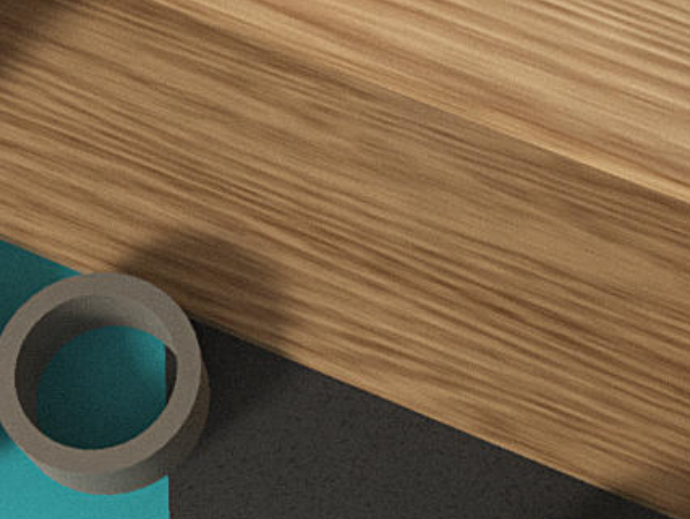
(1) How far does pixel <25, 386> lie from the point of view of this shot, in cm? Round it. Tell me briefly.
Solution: The camera is 63 cm from pixel <25, 386>.
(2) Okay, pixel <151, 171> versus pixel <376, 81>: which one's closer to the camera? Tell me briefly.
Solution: Looks like pixel <376, 81>.
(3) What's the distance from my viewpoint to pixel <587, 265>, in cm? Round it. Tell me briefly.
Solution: Looks like 67 cm.
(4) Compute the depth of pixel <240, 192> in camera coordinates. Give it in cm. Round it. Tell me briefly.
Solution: I'd estimate 69 cm.
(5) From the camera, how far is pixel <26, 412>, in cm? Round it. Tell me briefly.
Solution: 62 cm from the camera.
